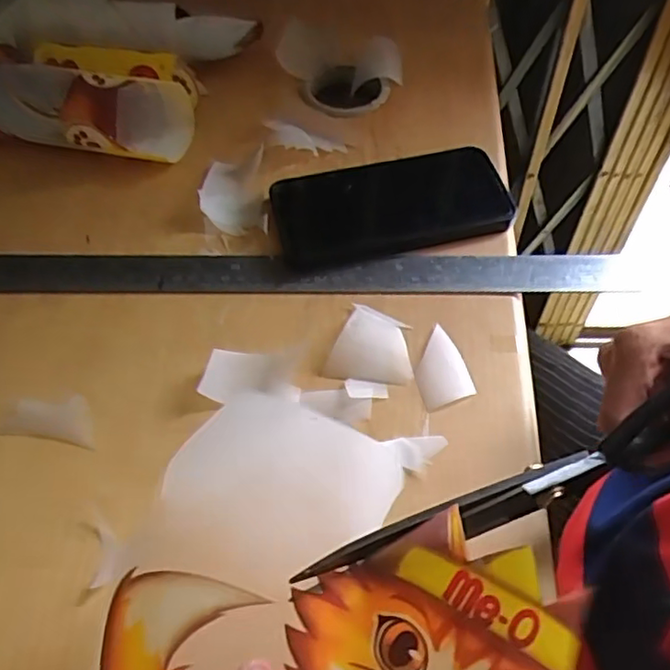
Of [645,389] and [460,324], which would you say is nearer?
[645,389]

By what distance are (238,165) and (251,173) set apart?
0.013m

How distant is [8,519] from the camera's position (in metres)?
0.313

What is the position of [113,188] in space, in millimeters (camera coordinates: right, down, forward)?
(-151, -100, 438)

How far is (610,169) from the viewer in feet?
2.826

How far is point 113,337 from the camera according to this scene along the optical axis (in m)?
0.373

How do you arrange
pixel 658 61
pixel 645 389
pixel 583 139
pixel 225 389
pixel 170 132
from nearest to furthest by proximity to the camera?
pixel 645 389
pixel 225 389
pixel 170 132
pixel 658 61
pixel 583 139

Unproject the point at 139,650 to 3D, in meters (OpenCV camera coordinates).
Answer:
(-0.069, 0.111, 0.221)

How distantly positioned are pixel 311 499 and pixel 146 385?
160 mm

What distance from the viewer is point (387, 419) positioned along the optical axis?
335mm

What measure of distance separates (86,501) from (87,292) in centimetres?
13.6

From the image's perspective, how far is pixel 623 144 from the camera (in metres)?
0.828

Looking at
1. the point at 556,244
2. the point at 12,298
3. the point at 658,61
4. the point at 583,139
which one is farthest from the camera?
the point at 556,244

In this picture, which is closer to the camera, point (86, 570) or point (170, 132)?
point (86, 570)

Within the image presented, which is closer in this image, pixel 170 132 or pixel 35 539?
pixel 35 539

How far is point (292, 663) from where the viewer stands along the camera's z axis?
221 millimetres

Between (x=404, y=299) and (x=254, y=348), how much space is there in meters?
0.095

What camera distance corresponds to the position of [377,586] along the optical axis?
0.227 m

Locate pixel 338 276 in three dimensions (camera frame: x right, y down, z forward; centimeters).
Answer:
(0.2, -3.6, 39.0)

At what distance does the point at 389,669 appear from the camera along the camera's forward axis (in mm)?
224

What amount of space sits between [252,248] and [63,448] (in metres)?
0.163

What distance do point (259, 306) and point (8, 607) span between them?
19.8 centimetres

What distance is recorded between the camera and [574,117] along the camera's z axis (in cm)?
80.4
